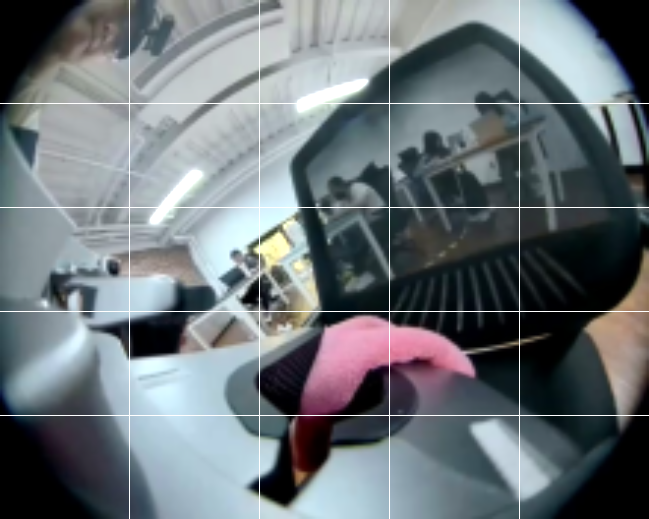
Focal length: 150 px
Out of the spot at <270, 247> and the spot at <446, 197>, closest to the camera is the spot at <446, 197>.
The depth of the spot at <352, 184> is 227 millimeters.
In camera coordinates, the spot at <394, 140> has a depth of 175 millimeters.
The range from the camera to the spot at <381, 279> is 206 millimeters.
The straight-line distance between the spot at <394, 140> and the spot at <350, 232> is 151 millimeters.
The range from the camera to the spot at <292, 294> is 2707 millimeters.
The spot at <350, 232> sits 233 millimeters from the camera.
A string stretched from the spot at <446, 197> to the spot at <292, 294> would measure 2784 millimeters.
